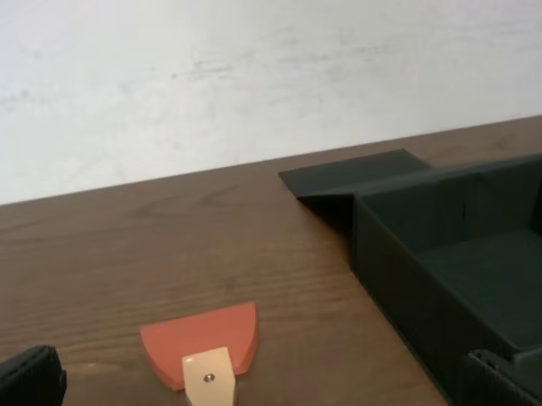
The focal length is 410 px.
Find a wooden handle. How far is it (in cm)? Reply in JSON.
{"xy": [206, 365], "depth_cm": 28.8}
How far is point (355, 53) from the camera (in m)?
0.56
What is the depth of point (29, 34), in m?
0.47
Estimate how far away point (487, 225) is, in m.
0.40
